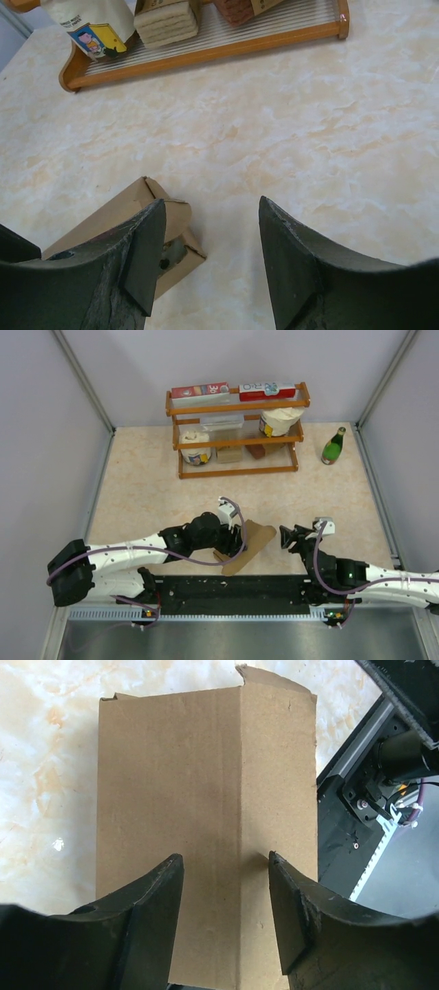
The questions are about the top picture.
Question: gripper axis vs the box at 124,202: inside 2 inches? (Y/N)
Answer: N

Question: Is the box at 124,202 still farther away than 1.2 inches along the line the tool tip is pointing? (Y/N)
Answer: Y

